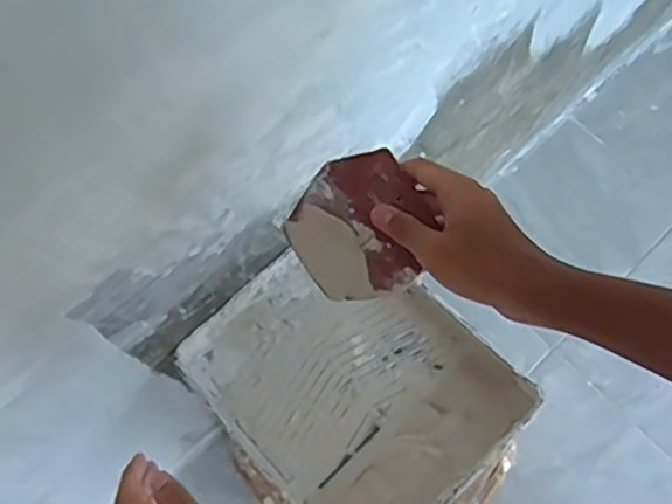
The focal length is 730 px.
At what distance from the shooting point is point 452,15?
2.529ft

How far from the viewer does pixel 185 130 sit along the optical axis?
0.59 meters

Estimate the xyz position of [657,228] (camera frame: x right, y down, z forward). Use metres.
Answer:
(0.613, -0.045, 1.371)

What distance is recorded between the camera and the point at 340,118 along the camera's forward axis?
2.445 feet

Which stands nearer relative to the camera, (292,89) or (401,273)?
(401,273)

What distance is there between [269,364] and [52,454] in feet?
0.90

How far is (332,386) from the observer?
874 mm

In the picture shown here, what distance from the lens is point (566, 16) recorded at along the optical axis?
1.05 m

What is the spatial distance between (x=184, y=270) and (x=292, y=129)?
189mm

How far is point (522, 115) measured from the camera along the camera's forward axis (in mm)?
1276

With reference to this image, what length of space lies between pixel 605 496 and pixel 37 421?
2.989ft

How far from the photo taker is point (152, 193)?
0.62 meters

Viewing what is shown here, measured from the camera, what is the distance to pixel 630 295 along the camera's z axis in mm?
415

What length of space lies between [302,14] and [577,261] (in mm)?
931

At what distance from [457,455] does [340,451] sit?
13.3 cm

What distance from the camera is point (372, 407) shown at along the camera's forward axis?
86.1 cm

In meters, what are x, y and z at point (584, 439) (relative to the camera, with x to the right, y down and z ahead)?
(0.426, 0.319, 1.246)

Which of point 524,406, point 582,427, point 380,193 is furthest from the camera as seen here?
point 582,427

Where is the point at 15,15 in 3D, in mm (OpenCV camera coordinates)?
(-168, -124, 389)

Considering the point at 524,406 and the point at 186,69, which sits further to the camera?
the point at 524,406

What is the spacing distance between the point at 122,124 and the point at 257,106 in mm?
140

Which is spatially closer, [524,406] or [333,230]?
[333,230]

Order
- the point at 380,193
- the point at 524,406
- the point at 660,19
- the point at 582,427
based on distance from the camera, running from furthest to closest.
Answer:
1. the point at 660,19
2. the point at 582,427
3. the point at 524,406
4. the point at 380,193
